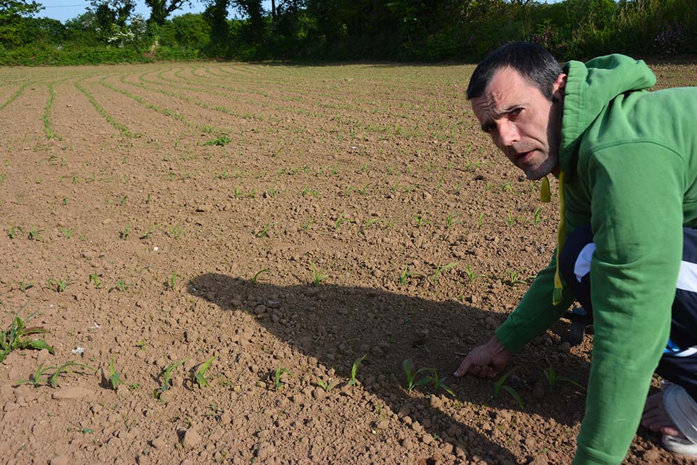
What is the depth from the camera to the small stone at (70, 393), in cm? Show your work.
Edge pixels: (52, 394), (92, 392)
True span across the line of sight ~ 16.4 cm
Apparent span = sqrt((92 - 52)**2 + (394 - 392)**2) = 40 px
Focal length ~ 540 px
Depth = focal length * true span / apparent span = 540 * 16.4 / 40 = 221.4 cm
